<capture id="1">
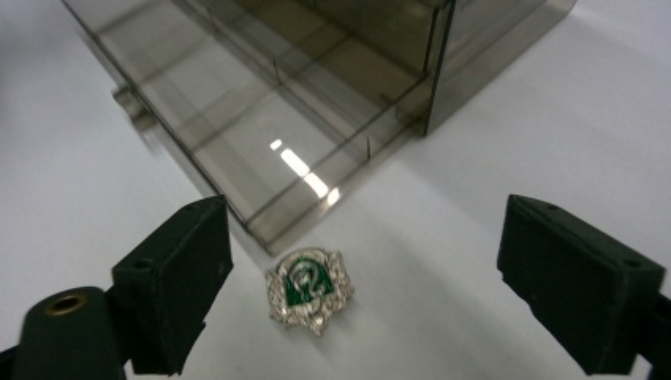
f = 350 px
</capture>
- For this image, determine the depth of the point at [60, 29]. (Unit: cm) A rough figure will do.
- 26 centimeters.
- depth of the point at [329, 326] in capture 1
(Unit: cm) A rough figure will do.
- 14 centimeters.
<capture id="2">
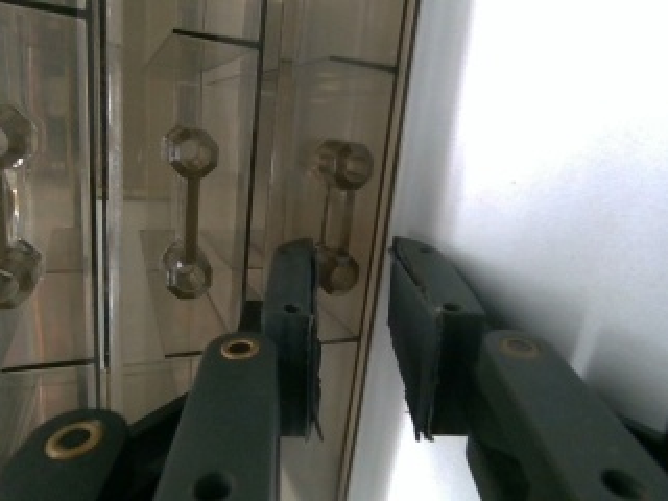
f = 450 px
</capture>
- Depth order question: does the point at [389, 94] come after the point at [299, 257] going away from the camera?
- Yes.
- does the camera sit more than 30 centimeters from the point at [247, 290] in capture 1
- No.
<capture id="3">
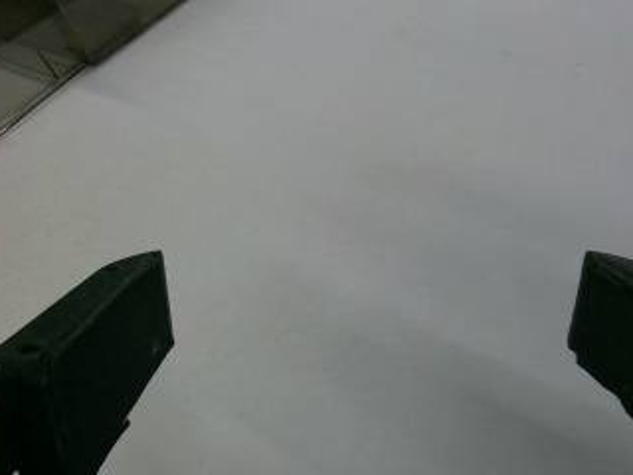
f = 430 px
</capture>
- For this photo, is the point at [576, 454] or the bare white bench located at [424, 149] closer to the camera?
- The point at [576, 454].
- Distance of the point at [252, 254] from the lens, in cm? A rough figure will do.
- 16 centimeters.
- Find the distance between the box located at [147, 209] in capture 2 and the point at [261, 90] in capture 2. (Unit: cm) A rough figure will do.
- 3 centimeters.
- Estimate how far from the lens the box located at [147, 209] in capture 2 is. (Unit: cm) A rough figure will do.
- 9 centimeters.
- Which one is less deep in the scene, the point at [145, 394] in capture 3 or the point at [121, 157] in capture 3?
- The point at [145, 394] in capture 3.
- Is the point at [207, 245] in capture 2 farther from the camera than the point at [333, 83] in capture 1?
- No.
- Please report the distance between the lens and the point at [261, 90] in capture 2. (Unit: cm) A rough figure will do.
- 10 centimeters.
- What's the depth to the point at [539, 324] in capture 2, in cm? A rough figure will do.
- 8 centimeters.
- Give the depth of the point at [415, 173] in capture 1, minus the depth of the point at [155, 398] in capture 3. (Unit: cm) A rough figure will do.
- 3 centimeters.
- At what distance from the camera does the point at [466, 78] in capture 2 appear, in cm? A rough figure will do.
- 10 centimeters.
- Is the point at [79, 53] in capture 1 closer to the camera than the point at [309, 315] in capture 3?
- No.
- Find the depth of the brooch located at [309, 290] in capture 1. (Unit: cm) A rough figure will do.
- 13 centimeters.
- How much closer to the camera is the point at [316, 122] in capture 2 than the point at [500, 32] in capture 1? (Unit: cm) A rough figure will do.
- 5 centimeters.
